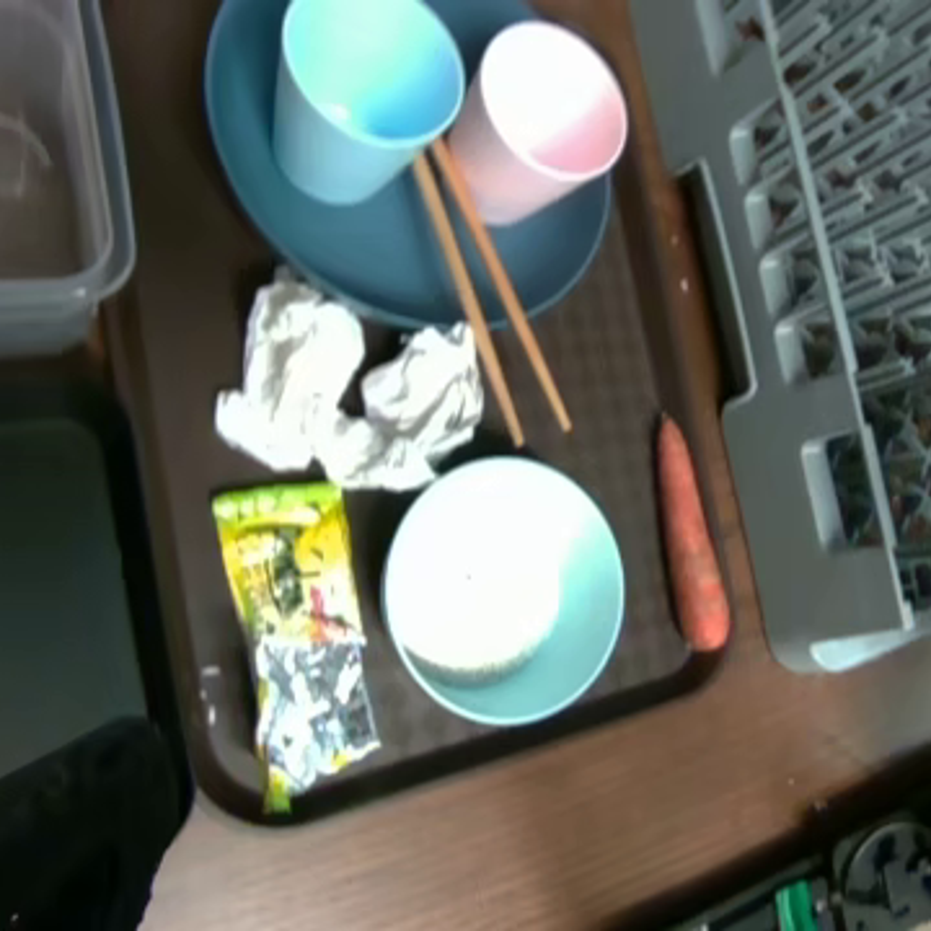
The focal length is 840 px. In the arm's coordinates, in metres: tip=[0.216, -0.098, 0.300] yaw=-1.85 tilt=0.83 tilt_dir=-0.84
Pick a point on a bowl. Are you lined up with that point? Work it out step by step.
Bowl: at (502, 596)
Going straight down, the gripper lands at: (197, 676)
Gap right in the picture: about 0.136 m
Gap up in the picture: about 0.039 m
Picture right, in the arm's axes = (cos(yaw), sin(yaw)) = (cos(-1.85), sin(-1.85)) = (-0.276, -0.961)
Picture up, in the arm's axes = (-sin(yaw), cos(yaw)) = (0.961, -0.276)
Move = gap right * picture right + gap up * picture up = 0.136 * (-0.276, -0.961) + 0.039 * (0.961, -0.276) = (0.000, -0.141) m
Target = tip + move = (0.216, -0.098) + (0.000, -0.141) = (0.216, -0.239) m
Distance to move = sqrt(0.000^2 + (-0.141)^2) = 0.141 m
Lined up (within 0.02 m)? 0.141 >= 0.02, so no
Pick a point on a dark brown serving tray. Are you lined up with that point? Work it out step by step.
Dark brown serving tray: at (205, 257)
Going straight down, the gripper lands at: (197, 676)
Gap right in the picture: about -0.015 m
Gap up in the picture: about 0.188 m
Picture right, in the arm's axes = (cos(yaw), sin(yaw)) = (cos(-1.85), sin(-1.85)) = (-0.276, -0.961)
Picture up, in the arm's axes = (-sin(yaw), cos(yaw)) = (0.961, -0.276)
Move = gap right * picture right + gap up * picture up = -0.015 * (-0.276, -0.961) + 0.188 * (0.961, -0.276) = (0.185, -0.037) m
Target = tip + move = (0.216, -0.098) + (0.185, -0.037) = (0.401, -0.135) m
Distance to move = sqrt(0.185^2 + (-0.037)^2) = 0.189 m
Lined up (within 0.02 m)? 0.189 >= 0.02, so no
